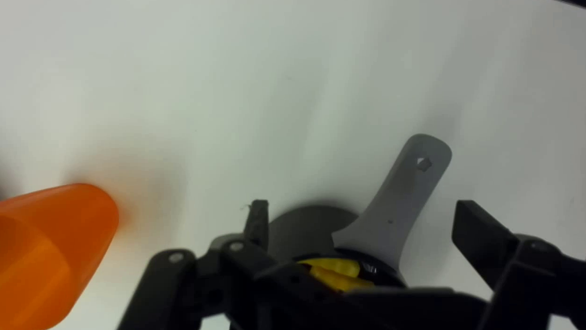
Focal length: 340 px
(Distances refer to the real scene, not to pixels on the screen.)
- I'm wondering how far pixel [62, 15] is from pixel [555, 191].
- 36.9 cm.
- Depth to pixel [555, 191], please.
- 26.3 cm.
- Say how far pixel [174, 113] is from pixel [134, 13].
- 6.7 cm.
- Is distance camera to pixel [126, 84] smaller than 50 cm? Return a boolean.
- True
- How far back from the lens is pixel [29, 305]?
- 21.4 cm.
